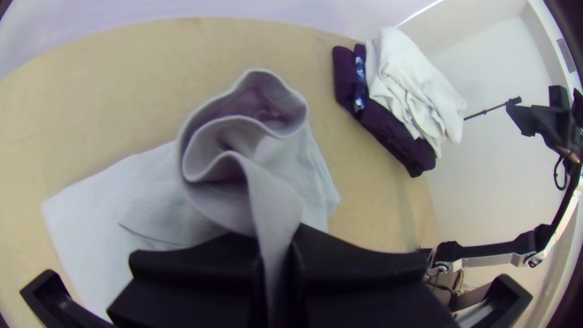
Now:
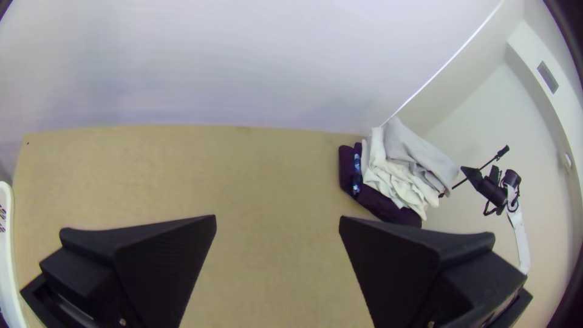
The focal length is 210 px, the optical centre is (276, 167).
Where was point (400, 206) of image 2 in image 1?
[415, 136]
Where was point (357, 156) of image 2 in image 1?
[359, 60]
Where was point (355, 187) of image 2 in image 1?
[358, 101]
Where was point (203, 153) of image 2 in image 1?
[119, 62]
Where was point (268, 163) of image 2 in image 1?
[224, 62]
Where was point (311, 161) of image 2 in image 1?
[293, 62]
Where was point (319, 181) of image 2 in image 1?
[306, 89]
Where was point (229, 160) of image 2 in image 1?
[159, 65]
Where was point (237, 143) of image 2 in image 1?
[175, 39]
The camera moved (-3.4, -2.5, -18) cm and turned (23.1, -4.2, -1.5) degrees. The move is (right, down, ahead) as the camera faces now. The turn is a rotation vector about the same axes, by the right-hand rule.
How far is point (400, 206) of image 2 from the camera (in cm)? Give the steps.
In image 1: (415, 136)
Lens distortion: too large to triangulate
Depth by eye: about 54.0 cm
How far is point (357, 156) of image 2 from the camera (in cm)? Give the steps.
In image 1: (359, 60)
Lens distortion: too large to triangulate
Depth by eye: about 61.1 cm
